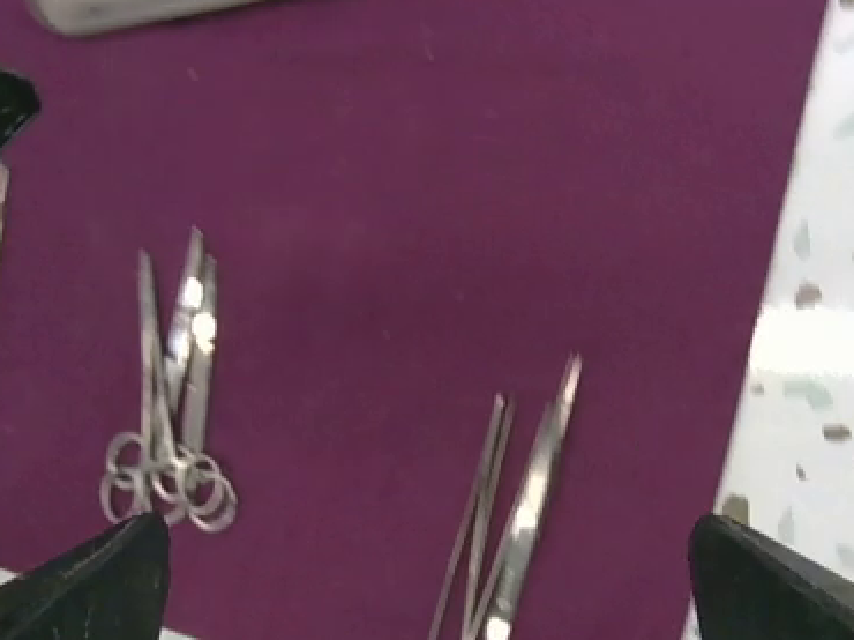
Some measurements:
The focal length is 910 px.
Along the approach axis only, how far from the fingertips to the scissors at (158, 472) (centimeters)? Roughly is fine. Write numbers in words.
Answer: Twenty centimetres.
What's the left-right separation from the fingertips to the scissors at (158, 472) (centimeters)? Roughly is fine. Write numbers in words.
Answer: Fourteen centimetres to the left.
